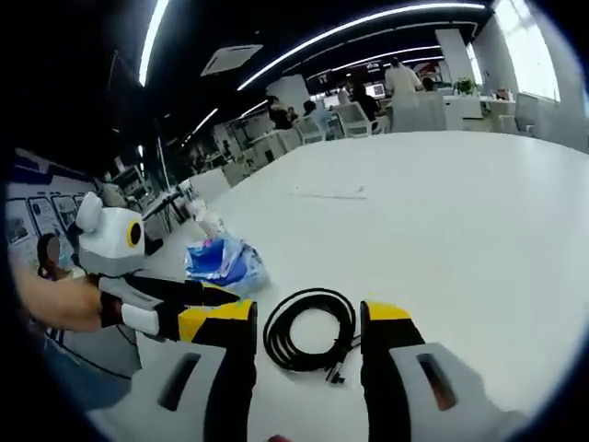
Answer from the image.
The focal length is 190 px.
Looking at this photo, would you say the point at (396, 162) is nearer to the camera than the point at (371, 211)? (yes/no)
No
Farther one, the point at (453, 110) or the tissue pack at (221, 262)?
The point at (453, 110)
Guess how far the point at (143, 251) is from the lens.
15.5 cm
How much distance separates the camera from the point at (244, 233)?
47.0 cm
